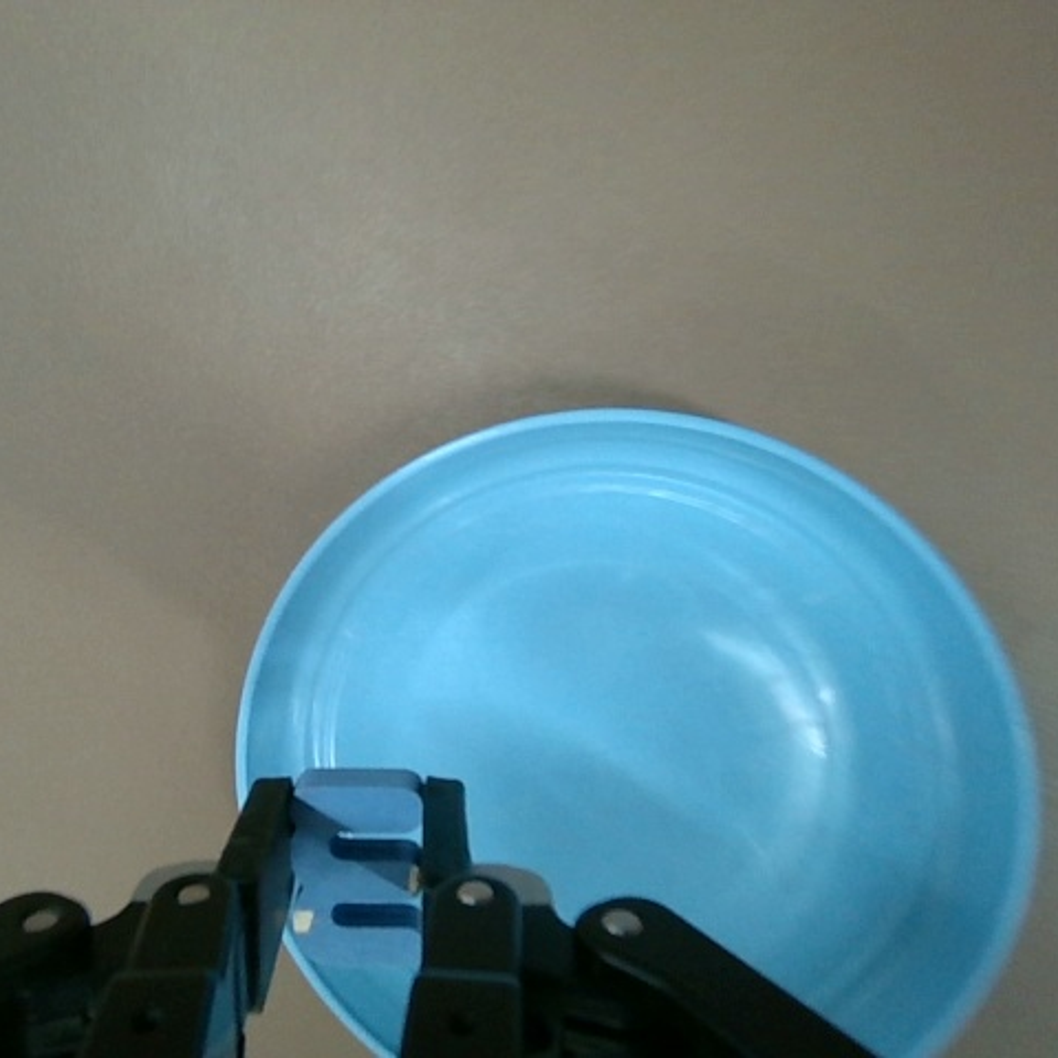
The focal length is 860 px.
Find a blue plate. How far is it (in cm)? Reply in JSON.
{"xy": [713, 693], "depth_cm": 22.9}
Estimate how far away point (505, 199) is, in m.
0.233
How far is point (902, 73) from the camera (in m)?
0.211
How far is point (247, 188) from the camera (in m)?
0.247
